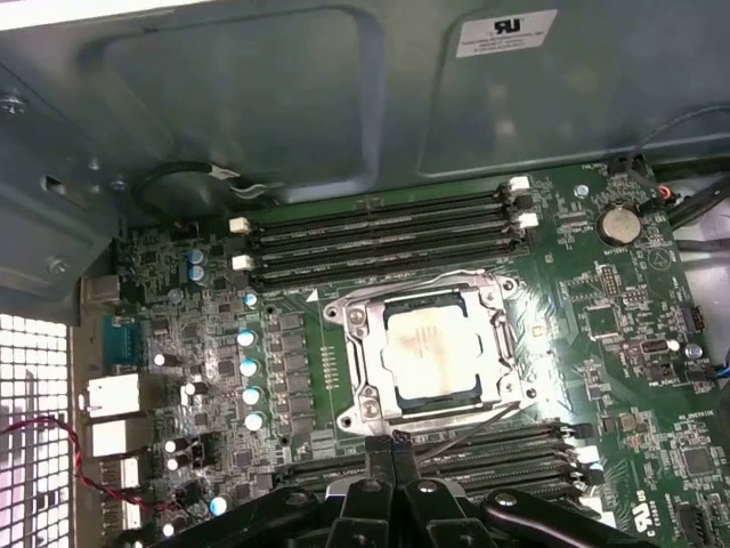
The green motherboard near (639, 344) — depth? 23.3 cm
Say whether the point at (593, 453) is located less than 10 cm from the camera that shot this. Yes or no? no
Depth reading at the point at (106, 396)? 20.2 cm
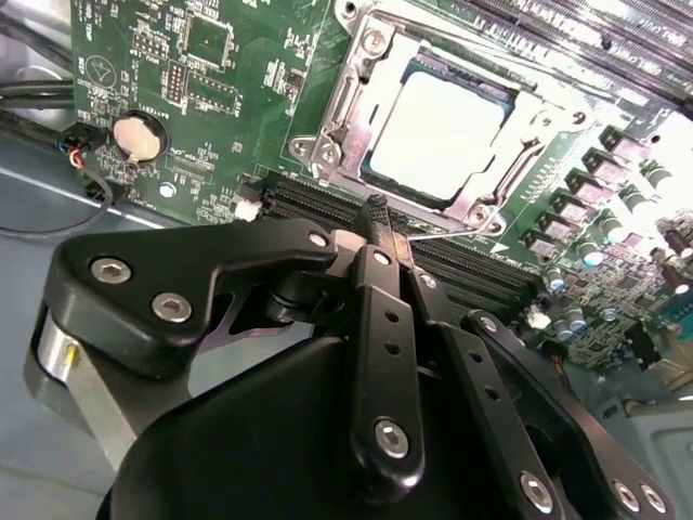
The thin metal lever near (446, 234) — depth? 20.1 cm
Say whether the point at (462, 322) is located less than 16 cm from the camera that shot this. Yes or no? yes
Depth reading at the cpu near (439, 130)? 16.3 cm
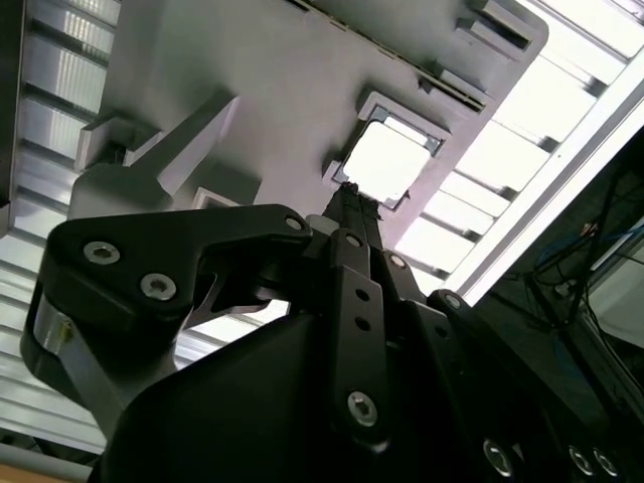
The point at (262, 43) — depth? 22.6 cm
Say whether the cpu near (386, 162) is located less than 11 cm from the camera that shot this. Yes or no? no
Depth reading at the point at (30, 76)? 24.6 cm
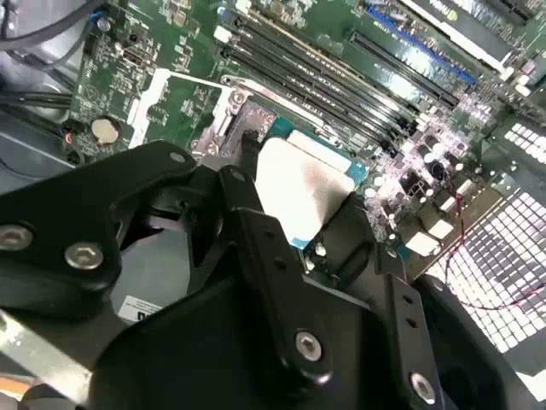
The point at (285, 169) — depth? 13.9 cm
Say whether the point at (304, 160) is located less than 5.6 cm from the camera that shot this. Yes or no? no
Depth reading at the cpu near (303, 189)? 14.4 cm
